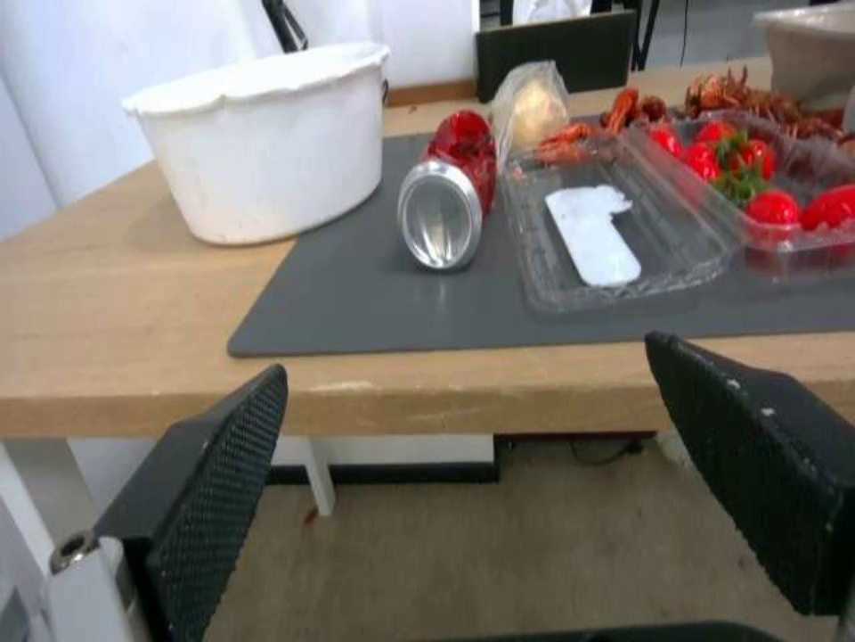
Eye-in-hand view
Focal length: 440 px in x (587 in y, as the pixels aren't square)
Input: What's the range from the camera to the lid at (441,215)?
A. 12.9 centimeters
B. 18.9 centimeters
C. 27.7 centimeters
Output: C
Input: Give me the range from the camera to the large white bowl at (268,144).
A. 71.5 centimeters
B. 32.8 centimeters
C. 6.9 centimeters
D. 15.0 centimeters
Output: B
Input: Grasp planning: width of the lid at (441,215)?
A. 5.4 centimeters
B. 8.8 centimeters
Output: A
